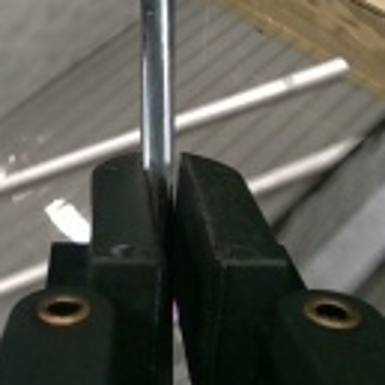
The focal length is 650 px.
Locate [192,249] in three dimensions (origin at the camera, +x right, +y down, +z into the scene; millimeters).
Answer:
(0, 7, 87)

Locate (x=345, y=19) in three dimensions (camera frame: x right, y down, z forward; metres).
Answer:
(0.072, -0.084, 0.324)

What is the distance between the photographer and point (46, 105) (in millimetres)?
308

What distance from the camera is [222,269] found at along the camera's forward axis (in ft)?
0.24

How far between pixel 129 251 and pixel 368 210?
0.733 feet

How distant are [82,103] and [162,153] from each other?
0.22m

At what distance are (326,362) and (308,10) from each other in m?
0.29

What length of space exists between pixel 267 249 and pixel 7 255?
20.5 centimetres

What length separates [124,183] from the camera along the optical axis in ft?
0.30

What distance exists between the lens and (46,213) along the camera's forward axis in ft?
0.90

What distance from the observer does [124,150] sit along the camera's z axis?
0.29 m

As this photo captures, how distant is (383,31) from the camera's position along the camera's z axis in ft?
1.02

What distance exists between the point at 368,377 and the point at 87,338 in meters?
0.03

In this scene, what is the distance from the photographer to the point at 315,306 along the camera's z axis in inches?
2.86

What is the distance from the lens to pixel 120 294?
0.07 meters

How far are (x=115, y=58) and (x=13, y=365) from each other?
28.2 centimetres

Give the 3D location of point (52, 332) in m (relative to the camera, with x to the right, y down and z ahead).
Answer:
(-0.014, 0.014, 0.064)

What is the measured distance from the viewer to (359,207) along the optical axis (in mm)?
282
